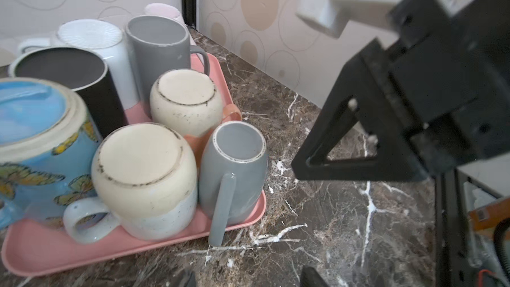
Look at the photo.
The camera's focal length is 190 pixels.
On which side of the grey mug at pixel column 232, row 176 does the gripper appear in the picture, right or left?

right

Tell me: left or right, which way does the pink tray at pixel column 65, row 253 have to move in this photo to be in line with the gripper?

right

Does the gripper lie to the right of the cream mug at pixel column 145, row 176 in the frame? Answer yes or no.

Yes.

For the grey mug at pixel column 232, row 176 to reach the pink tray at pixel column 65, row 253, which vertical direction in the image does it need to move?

down

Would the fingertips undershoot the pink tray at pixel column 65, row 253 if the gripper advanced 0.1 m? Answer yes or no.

No.

